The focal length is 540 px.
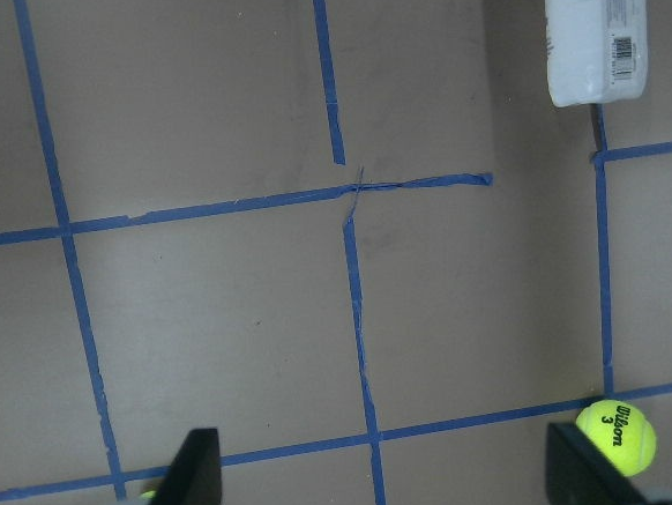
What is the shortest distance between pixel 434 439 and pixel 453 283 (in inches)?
6.13

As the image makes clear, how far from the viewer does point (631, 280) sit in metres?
0.511

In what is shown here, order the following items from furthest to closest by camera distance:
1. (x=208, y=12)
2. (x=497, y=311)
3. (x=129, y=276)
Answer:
(x=497, y=311)
(x=129, y=276)
(x=208, y=12)

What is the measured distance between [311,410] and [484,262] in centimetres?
21.4

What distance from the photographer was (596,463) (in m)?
0.121

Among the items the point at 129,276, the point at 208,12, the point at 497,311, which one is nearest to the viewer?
the point at 208,12

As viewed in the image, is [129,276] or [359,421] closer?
[129,276]

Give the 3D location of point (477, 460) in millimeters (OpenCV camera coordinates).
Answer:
(140, 205, 531)

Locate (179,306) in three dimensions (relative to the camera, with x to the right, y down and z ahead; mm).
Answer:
(-141, 49, 483)

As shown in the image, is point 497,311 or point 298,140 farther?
point 497,311

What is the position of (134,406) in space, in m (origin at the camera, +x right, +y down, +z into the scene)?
(-0.185, 0.141, 0.496)

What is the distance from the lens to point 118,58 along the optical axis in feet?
1.457

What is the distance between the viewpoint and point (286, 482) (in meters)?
0.521

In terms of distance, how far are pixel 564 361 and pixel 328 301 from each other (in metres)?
0.238

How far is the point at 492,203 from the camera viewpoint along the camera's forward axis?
489 millimetres

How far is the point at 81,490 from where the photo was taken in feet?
1.659

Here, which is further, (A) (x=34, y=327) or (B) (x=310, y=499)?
(B) (x=310, y=499)

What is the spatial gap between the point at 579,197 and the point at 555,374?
173 millimetres

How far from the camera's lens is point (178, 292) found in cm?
48.1

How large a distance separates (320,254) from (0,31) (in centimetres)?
32.1

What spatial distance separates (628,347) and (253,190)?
391 mm

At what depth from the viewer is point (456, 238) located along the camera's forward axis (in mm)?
492

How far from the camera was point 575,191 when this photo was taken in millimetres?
493
